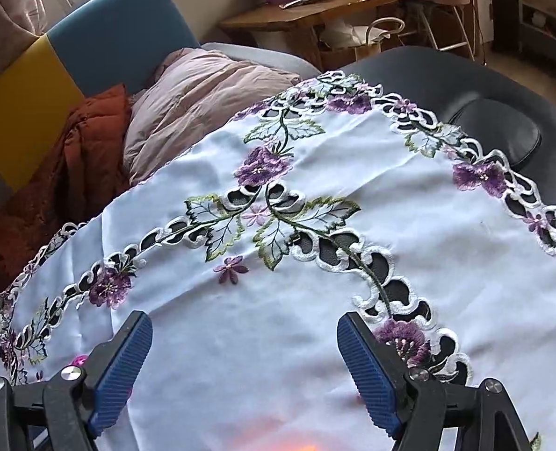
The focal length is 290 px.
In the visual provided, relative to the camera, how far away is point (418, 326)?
0.167 meters

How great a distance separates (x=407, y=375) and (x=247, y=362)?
0.139 metres

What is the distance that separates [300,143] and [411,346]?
23.7 cm

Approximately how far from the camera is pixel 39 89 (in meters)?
0.545

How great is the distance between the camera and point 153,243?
284 mm

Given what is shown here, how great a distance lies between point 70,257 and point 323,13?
816 millimetres

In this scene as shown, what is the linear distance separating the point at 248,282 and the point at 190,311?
0.055 metres

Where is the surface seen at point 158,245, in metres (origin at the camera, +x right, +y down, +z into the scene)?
(-0.124, 0.021, 0.280)

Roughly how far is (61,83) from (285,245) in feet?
2.693

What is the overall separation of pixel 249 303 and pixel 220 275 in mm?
39

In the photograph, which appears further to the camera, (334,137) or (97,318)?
(334,137)

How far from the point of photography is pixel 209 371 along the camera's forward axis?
0.188m

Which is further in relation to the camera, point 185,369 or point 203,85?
point 203,85

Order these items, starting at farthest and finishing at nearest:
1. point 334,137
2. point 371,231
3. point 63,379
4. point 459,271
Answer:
1. point 334,137
2. point 371,231
3. point 459,271
4. point 63,379

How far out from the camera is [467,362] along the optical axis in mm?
140

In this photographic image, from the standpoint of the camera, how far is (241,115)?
40.3 cm

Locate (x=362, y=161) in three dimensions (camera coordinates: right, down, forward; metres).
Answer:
(0.084, -0.063, 0.271)

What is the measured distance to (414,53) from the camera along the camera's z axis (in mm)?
405

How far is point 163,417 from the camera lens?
0.169 m

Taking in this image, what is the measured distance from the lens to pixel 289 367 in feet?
0.578

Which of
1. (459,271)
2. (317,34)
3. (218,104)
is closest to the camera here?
(459,271)

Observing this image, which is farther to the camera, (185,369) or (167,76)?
(167,76)

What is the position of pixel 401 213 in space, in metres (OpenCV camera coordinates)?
(0.104, -0.011, 0.225)
